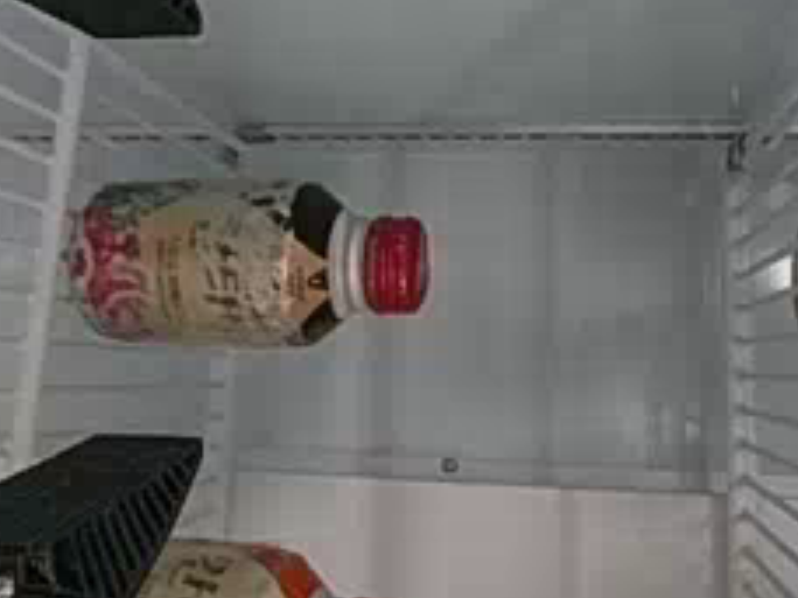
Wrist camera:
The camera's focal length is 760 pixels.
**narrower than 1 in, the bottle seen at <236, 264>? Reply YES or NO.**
NO

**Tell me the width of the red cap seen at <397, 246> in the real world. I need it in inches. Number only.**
0.9

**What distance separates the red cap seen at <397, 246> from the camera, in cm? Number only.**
28.0

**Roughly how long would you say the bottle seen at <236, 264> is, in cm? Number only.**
13.2

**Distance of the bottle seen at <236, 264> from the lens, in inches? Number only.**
10.6

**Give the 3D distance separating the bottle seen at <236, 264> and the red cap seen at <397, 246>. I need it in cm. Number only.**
5.7

